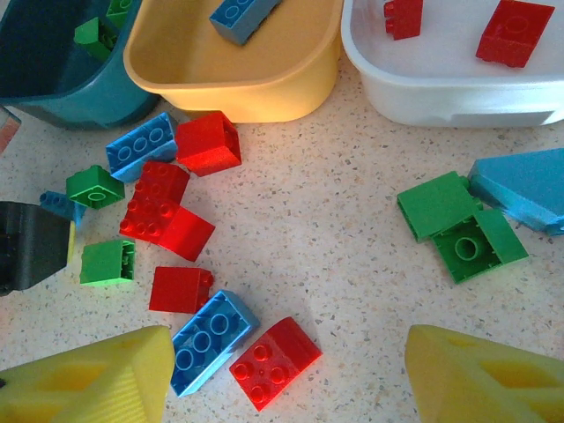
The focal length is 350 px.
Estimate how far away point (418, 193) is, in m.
0.21
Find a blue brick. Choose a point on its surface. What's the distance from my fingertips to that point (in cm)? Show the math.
Where the fingertips would meet: pixel (288, 343), depth ≈ 9.3 cm
Blue brick: pixel (220, 328), depth ≈ 22.4 cm
Forward = object depth - fingertip depth = 22.4 - 9.3 = 13.1 cm
Right of the fingertips ≈ -4.2 cm
Down from the fingertips ≈ 3.9 cm
Distance = sqrt(forward^2 + right^2 + down^2) = sqrt(13.1^2 + (-4.2)^2 + 3.9^2) = 14.3 cm
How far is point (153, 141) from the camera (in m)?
0.28
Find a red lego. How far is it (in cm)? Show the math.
Position in the image: (283, 352)
Opposite edges: (243, 389), (304, 333)
Span in pixels = sqrt((304 - 243)^2 + (389 - 333)^2) = 83 px
True span ≈ 4.9 cm
Depth = focal length * true span / span in pixels = 350 * 4.9 / 83 = 20.7 cm
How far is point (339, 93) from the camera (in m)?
0.27
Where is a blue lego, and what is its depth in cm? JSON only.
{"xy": [152, 141], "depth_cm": 28.1}
